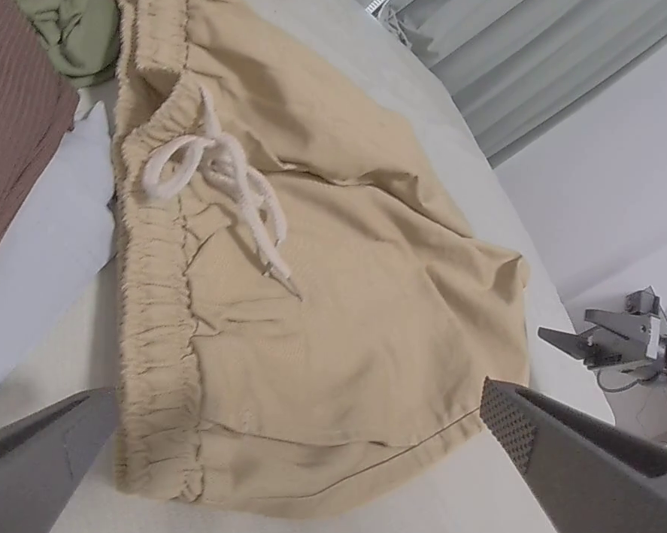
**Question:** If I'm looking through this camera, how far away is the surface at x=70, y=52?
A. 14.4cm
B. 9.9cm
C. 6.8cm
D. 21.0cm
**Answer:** A

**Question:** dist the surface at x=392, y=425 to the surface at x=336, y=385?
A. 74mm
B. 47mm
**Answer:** B

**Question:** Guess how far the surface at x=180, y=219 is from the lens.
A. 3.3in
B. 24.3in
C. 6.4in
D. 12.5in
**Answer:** C

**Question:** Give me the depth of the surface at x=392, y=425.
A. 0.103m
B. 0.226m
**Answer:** B

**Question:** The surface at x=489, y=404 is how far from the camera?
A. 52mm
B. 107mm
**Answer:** B

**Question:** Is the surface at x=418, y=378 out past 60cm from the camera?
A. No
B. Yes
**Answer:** A

